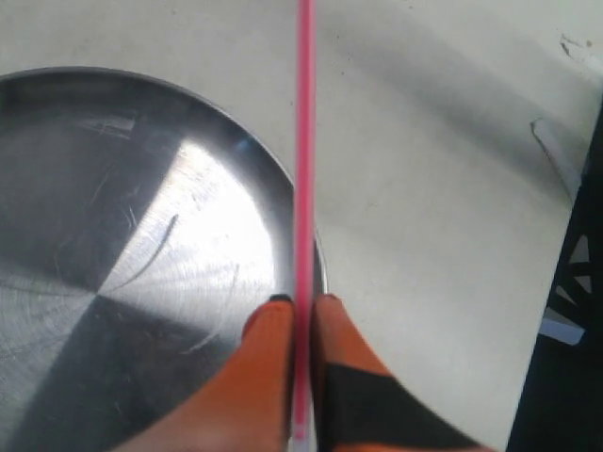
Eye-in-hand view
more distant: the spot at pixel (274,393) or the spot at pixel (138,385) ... spot at pixel (138,385)
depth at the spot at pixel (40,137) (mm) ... 266
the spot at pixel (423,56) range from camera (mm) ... 365
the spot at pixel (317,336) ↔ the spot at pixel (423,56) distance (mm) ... 320
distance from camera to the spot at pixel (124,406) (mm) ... 246
